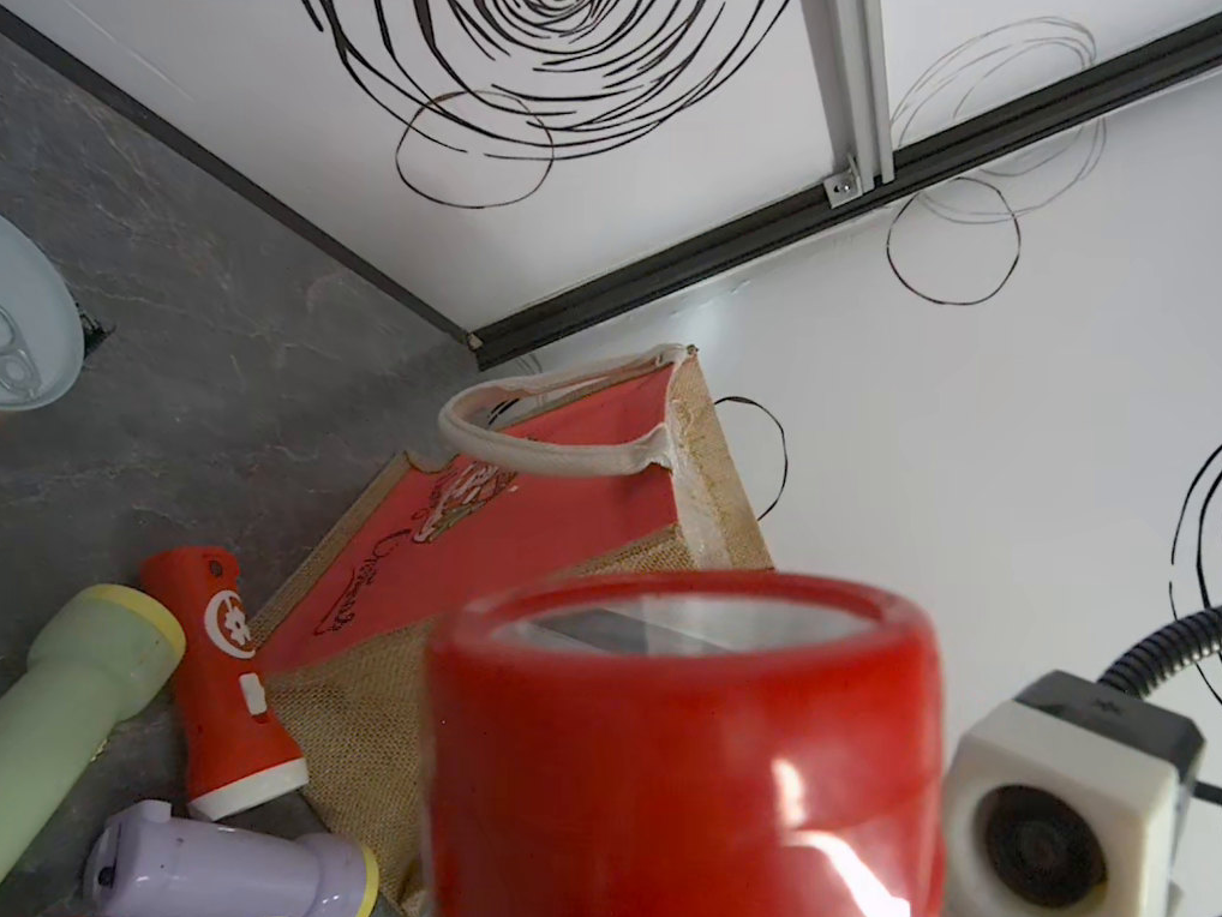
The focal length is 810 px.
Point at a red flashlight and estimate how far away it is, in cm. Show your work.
Pixel: (246, 765)
Edges: (195, 548), (251, 806)
Size in the image = sqrt((251 - 195)^2 + (806 - 548)^2) = 264 px
Real size ≈ 11.3 cm
Depth = focal length * real size / size in the image = 810 * 11.3 / 264 = 34.7 cm
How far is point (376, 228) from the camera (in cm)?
65.3
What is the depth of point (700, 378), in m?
0.57
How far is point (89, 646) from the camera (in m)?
0.30
